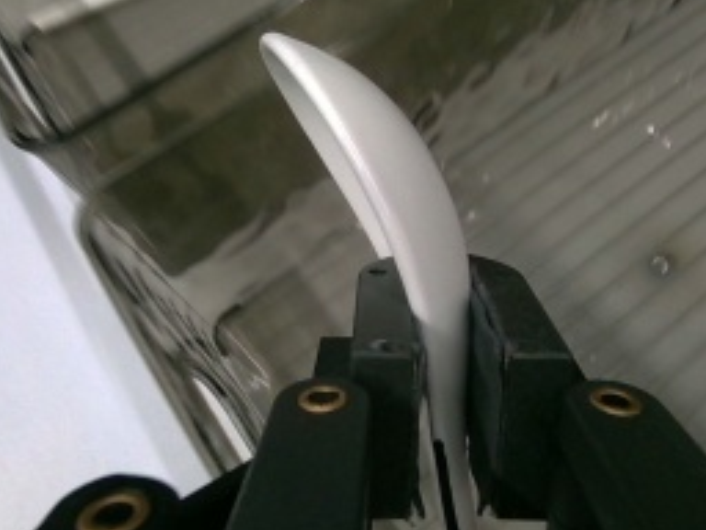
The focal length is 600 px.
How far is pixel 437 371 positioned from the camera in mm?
88

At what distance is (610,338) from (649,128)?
0.080 meters

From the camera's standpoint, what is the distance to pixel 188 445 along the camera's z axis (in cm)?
18.3

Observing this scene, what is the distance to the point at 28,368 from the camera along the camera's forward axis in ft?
0.663

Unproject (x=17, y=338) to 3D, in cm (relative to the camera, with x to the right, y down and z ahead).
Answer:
(-11.4, 2.5, 20.8)

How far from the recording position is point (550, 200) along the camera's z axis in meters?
0.199

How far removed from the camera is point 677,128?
0.203 metres

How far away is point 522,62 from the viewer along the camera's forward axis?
0.656 feet

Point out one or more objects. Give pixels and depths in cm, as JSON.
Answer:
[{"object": "white spoon", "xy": [384, 178], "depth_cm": 9.2}]

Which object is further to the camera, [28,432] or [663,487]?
[28,432]

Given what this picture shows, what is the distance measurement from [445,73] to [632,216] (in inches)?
3.03

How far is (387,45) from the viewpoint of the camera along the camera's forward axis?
0.530ft

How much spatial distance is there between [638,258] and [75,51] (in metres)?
0.238

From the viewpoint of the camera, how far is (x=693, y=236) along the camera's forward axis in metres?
0.186

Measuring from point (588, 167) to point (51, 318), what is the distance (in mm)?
191

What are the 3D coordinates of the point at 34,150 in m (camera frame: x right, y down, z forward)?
(-0.074, -0.027, 0.141)

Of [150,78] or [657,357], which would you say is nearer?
[150,78]

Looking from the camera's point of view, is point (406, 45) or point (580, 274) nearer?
point (406, 45)
